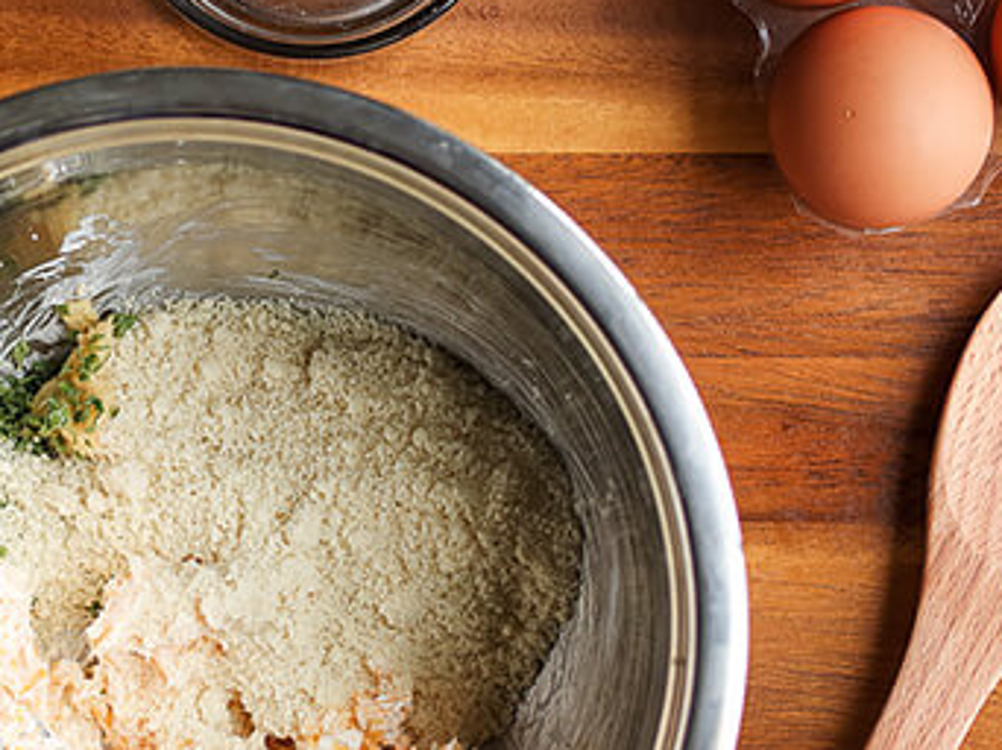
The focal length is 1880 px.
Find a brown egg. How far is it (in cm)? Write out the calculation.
Position in the image: (880, 118)
Edges: (769, 115), (991, 118)
Apparent size = √((991 - 769)² + (118 - 115)²) = 222 px
Actual size ≈ 4.3 cm
Distance = focal length · actual size / apparent size = 1880 · 4.3 / 222 = 36.4 cm
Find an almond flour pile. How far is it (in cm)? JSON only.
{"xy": [221, 610], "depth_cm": 38.1}
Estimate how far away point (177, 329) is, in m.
0.391
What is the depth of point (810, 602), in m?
0.392
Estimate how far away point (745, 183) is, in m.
0.389
